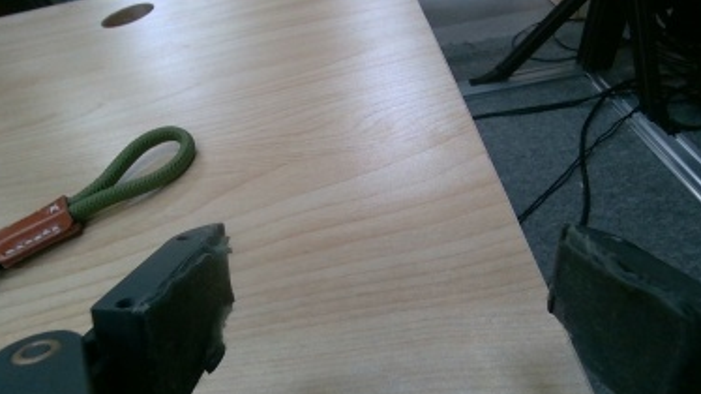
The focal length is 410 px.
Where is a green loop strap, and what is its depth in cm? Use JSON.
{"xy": [102, 194], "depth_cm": 18.3}
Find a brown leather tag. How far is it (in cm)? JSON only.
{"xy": [47, 227], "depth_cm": 17.3}
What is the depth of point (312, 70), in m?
0.244
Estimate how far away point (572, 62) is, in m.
1.331
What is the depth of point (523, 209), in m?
1.001
